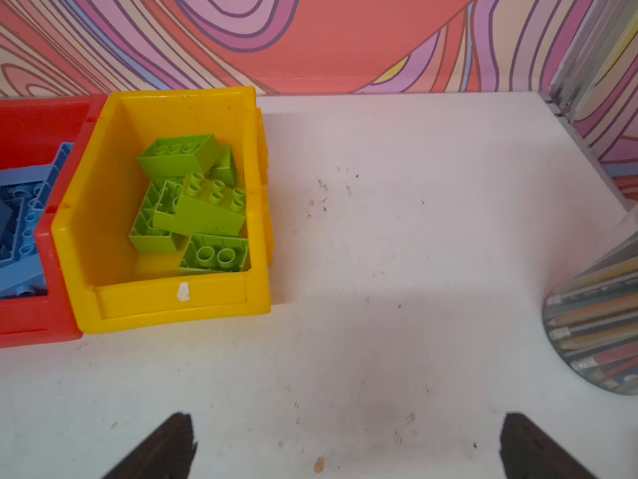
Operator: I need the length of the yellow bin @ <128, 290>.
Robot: 0.189 meters.
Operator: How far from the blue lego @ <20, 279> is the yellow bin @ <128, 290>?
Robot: 0.084 meters.
